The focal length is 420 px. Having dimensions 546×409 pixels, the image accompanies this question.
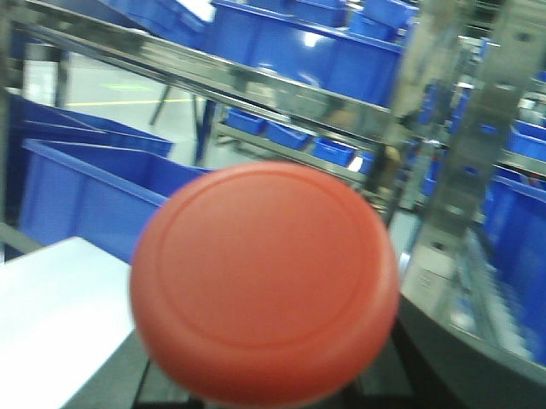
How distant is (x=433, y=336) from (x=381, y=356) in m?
0.011

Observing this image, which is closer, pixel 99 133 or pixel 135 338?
pixel 135 338

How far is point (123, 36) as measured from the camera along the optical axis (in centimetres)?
63.3

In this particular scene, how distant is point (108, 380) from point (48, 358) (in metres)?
0.465

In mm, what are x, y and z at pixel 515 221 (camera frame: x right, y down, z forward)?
(417, 53, 725)

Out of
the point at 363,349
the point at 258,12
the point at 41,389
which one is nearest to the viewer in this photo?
the point at 363,349

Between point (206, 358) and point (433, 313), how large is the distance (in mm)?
535

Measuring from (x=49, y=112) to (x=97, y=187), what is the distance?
1.945 ft

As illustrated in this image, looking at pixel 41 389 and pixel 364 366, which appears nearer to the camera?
pixel 364 366

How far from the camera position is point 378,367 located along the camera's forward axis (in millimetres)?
83

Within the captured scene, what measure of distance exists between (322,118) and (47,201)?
51.1cm

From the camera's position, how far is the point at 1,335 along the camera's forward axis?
0.478 metres

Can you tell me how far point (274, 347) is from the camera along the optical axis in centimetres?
6.4

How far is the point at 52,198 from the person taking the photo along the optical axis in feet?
2.407

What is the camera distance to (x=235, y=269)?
7.0cm

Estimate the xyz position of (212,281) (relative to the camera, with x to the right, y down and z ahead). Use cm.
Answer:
(-1.0, 1.5, 6.9)

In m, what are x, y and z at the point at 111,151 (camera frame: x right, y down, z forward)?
(-0.357, -0.087, 0.937)

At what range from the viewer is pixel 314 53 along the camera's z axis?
89.8cm

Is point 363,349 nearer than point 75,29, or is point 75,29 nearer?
point 363,349

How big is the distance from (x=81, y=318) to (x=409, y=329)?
54.1 centimetres

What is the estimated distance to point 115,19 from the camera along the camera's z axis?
89.6 cm

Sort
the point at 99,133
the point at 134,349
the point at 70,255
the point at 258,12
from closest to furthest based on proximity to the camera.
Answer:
the point at 134,349 → the point at 70,255 → the point at 258,12 → the point at 99,133

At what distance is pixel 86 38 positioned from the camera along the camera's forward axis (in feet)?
2.166
